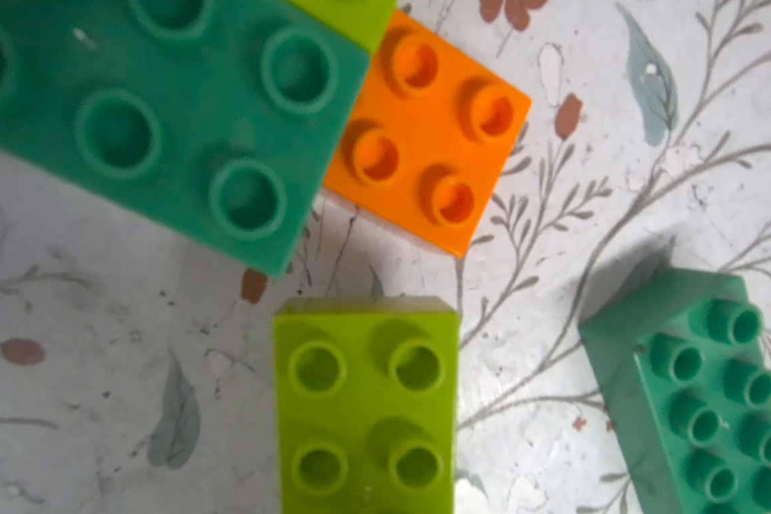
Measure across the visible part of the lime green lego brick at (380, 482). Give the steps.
Actual size ≈ 2.9 cm
Edges: (280, 484), (452, 482)
Size in the image = √((452 - 280)² + (484 - 482)²) = 172 px
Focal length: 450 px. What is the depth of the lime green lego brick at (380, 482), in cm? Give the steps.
Distance from the camera = focal length × actual size / size in the image = 450 × 2.9 / 172 = 7.6 cm
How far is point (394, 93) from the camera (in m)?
0.081
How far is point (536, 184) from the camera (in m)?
0.105
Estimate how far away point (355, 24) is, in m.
0.060
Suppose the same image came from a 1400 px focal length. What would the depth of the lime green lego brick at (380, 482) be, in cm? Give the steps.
Distance from the camera = focal length × actual size / size in the image = 1400 × 2.9 / 172 = 23.6 cm
